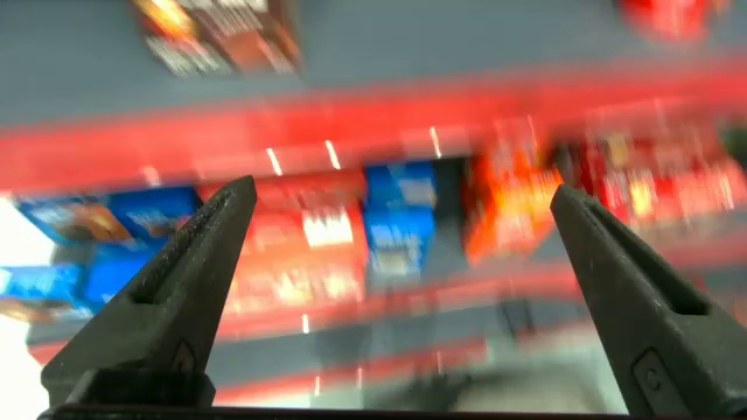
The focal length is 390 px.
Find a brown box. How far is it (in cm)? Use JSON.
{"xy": [214, 36], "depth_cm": 22.5}
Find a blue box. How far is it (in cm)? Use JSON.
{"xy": [400, 182], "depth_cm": 55.7}
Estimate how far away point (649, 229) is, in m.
0.663
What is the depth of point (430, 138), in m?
0.267
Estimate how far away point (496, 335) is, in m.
0.978
